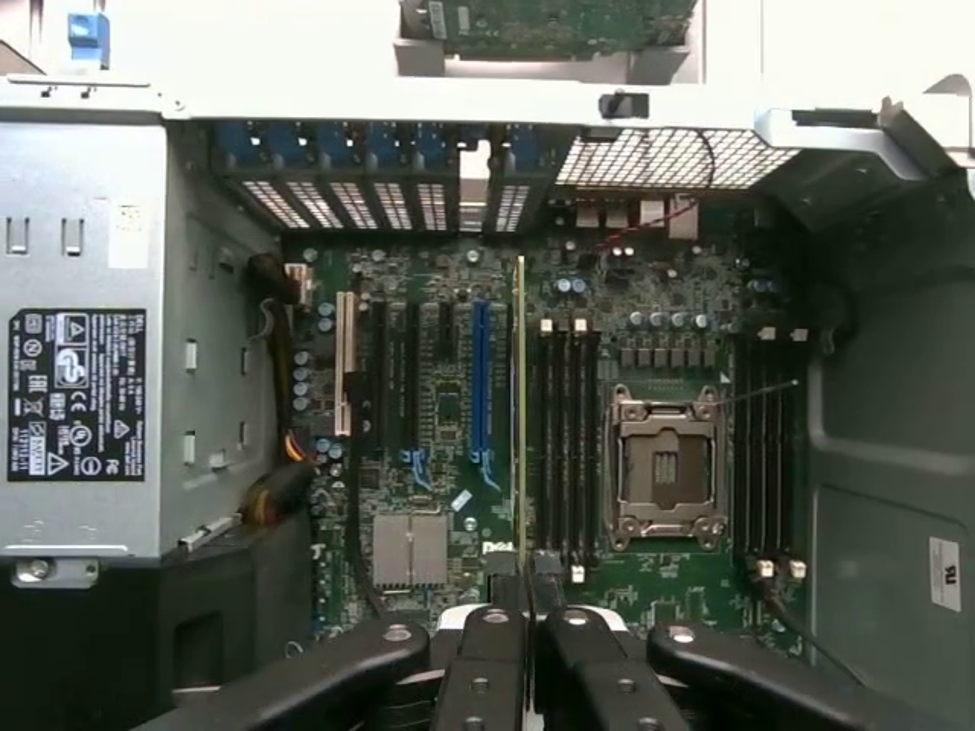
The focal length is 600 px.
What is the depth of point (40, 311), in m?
0.220
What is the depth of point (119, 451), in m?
0.221
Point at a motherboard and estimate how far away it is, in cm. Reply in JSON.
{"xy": [564, 407], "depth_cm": 37.1}
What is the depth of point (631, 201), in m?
0.361
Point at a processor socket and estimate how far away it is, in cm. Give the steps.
Pixel: (664, 448)
Edge pixels: (664, 402), (664, 536)
Size in pixels = 536 − 402 = 134 px
Physical size ≈ 8.3 cm
Depth = focal length × physical size ÷ size in pixels = 600 × 8.3 ÷ 134 = 37.2 cm
